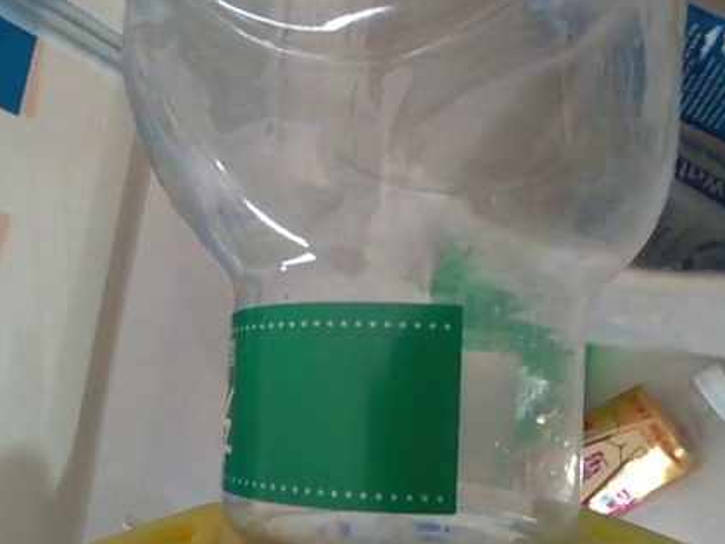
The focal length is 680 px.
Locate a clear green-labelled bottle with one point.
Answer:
(385, 228)

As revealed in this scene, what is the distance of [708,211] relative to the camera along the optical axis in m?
0.29

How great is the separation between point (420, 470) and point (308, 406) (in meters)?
0.01

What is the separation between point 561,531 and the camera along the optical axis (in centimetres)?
7.8

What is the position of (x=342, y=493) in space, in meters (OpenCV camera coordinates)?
(-0.002, 0.022, 0.067)

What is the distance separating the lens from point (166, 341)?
72.0cm

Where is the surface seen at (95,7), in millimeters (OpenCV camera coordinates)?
(-306, -303, 796)

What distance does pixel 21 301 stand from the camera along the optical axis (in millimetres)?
757

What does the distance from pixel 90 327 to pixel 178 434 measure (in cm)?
23.1

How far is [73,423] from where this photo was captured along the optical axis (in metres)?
0.80

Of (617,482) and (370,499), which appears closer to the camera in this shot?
(370,499)

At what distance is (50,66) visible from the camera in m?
0.80

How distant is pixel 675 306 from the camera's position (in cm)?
16.1

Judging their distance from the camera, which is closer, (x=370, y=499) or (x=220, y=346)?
(x=370, y=499)

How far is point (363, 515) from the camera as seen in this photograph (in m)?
0.07

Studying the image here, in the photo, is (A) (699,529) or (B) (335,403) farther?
(A) (699,529)

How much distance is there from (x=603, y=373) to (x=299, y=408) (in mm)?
408

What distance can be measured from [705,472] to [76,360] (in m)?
0.68
